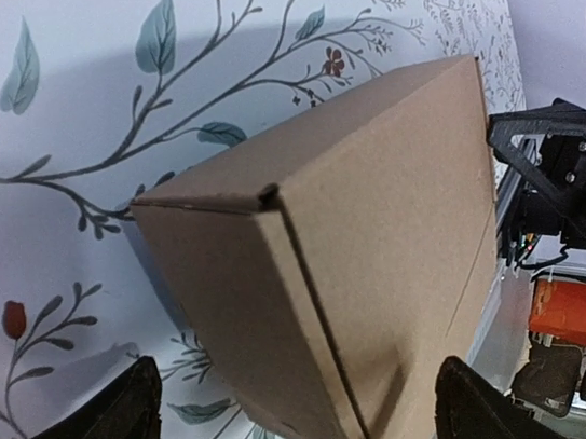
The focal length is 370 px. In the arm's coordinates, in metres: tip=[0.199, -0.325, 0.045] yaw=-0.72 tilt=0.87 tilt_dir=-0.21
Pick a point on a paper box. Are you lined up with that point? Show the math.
Paper box: at (389, 230)
Going straight down, the gripper lands at: (298, 382)
Offset right in the picture ≈ 0.016 m
Offset up in the picture ≈ 0.044 m
Picture right, in the arm's axes = (cos(yaw), sin(yaw)) = (cos(-0.72), sin(-0.72)) = (0.752, -0.659)
Picture up, in the arm's axes = (-sin(yaw), cos(yaw)) = (0.659, 0.752)
Move = offset right * picture right + offset up * picture up = 0.016 * (0.752, -0.659) + 0.044 * (0.659, 0.752) = (0.041, 0.023) m
New position = tip + move = (0.199, -0.325) + (0.041, 0.023) = (0.240, -0.302) m
Distance to move = sqrt(0.041^2 + 0.023^2) = 0.047 m
Lined up (within 0.02 m)? 0.047 >= 0.02, so no
